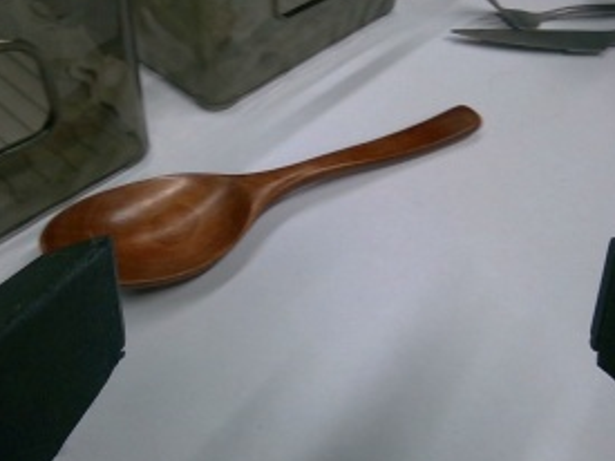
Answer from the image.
Question: please estimate depth for the brown wooden spoon at (x=209, y=207)
Answer: Estimated at 16.2 cm.

Question: please estimate depth for the steel knife at (x=611, y=39)
Answer: Estimated at 28.7 cm.

Question: please estimate depth for the spot at pixel (x=191, y=115)
Answer: Estimated at 21.0 cm.

Question: please estimate depth for the spot at pixel (x=52, y=352)
Answer: Estimated at 6.8 cm.

